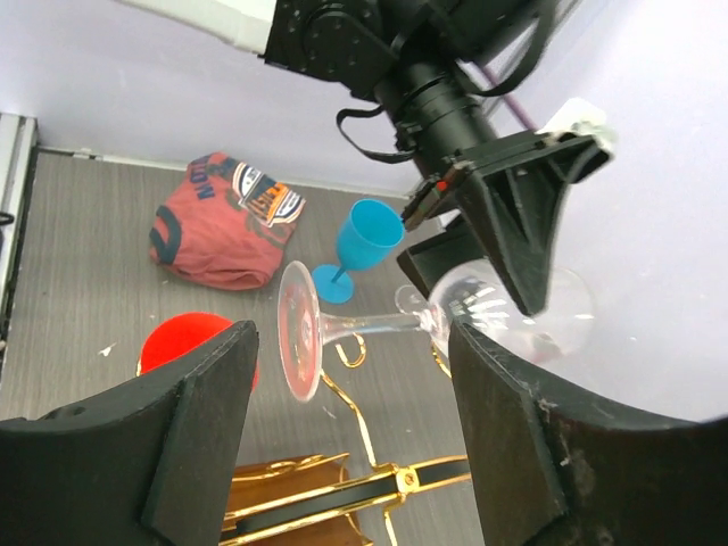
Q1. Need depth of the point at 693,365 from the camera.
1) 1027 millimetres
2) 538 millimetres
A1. 2

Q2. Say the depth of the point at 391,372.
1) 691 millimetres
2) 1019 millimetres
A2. 1

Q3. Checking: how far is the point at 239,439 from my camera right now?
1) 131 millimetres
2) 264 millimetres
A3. 1

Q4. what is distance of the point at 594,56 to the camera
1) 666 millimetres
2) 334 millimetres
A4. 1

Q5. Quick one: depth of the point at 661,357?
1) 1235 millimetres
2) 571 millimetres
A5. 2

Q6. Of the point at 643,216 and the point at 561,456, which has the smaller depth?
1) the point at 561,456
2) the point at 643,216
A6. 1

